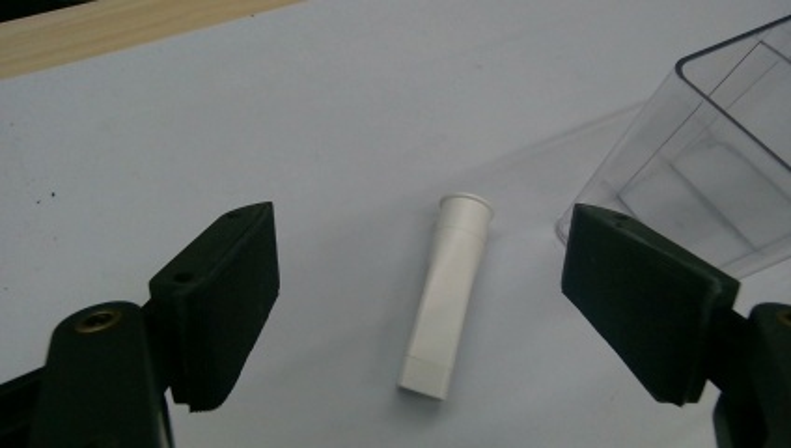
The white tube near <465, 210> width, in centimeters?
Around 1.8 centimeters
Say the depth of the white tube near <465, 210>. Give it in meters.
Around 0.184 meters
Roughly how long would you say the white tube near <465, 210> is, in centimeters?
Around 8.7 centimeters
